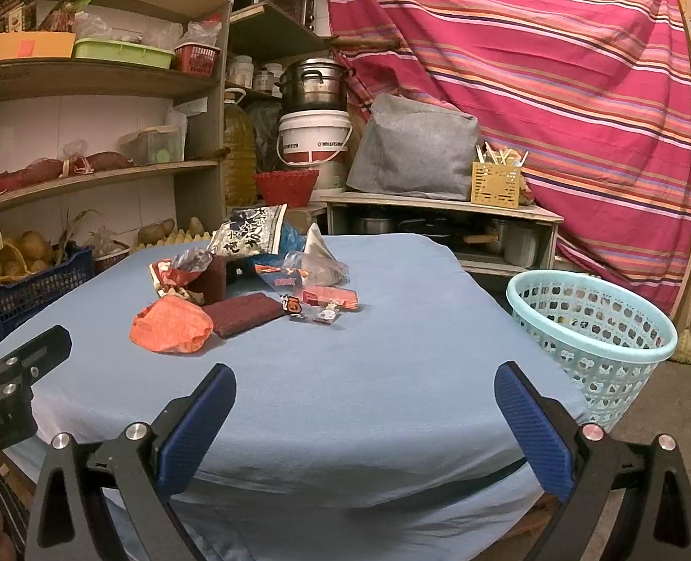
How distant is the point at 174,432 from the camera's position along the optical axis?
0.220 feet

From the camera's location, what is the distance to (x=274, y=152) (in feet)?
4.131

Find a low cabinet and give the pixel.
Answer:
(439,209)

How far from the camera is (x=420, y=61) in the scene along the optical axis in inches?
41.99

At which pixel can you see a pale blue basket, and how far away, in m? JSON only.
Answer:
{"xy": [596, 331], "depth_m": 0.379}

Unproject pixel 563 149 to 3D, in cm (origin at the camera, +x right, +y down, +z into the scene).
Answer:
(85.1, -52.1, 93.7)

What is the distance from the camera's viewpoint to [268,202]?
103.7 centimetres

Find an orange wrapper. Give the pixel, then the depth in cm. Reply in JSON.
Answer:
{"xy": [173, 330], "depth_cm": 27.7}

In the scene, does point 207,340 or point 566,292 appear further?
point 566,292

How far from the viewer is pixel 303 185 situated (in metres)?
1.019

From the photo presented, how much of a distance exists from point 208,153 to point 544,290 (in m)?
1.030

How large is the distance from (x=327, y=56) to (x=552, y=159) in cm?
110.9

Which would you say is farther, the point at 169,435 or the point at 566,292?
the point at 566,292

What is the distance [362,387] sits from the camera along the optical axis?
0.231 m

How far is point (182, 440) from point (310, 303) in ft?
0.937

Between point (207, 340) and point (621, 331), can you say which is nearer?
point (207, 340)

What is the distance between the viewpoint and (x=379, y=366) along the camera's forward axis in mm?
257

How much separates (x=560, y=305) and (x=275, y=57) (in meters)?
1.571

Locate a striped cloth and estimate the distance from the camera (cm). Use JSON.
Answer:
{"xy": [539, 58], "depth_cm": 84.9}

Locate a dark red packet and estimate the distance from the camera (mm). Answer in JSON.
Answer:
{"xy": [245, 313], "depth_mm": 326}

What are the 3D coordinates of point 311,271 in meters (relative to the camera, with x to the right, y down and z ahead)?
(-0.045, -0.012, 0.408)

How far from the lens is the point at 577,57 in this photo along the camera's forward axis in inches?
30.16

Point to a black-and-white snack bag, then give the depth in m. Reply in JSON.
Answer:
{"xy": [251, 230], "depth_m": 0.403}
